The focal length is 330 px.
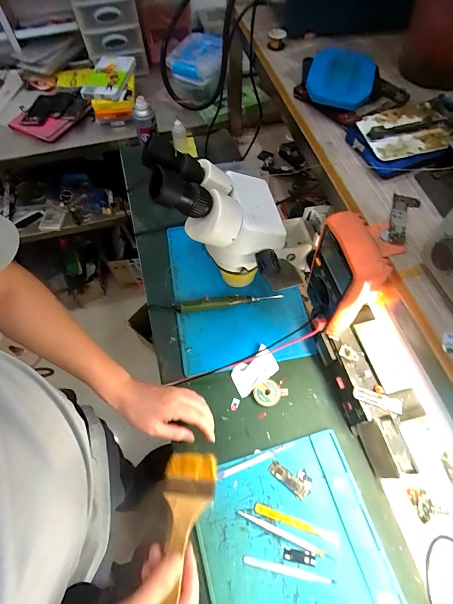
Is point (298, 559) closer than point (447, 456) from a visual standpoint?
Yes

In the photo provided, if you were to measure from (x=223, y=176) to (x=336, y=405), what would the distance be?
415 mm

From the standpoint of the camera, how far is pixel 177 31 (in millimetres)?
964

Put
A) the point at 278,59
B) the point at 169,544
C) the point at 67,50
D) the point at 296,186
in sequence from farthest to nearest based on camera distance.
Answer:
the point at 67,50
the point at 296,186
the point at 278,59
the point at 169,544

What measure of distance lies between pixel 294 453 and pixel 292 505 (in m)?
0.072

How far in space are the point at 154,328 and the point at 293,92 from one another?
457 mm

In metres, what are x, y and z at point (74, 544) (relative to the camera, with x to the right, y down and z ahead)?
(-0.150, 0.241, 0.330)

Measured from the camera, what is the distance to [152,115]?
0.776 metres

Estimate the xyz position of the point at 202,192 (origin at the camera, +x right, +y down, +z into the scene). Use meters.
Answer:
(-0.029, -0.135, 0.410)

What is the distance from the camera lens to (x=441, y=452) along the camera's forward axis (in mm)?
527

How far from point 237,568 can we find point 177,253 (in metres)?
0.570

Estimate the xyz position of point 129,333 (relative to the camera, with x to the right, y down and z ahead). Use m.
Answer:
(-0.428, 0.139, 1.467)

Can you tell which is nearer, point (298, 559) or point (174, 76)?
point (298, 559)

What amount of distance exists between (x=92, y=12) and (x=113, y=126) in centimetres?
28.3

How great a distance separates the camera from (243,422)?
558 mm

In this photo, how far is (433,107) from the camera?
43.0 centimetres

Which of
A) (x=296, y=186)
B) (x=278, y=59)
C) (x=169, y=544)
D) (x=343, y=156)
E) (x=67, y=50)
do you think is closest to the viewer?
(x=169, y=544)

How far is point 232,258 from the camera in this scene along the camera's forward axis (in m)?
0.495

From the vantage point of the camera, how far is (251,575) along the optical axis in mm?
458

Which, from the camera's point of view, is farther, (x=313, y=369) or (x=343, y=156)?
(x=313, y=369)

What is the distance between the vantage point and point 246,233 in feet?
1.480

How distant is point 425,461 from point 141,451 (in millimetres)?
976

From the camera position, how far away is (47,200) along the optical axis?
105.6cm
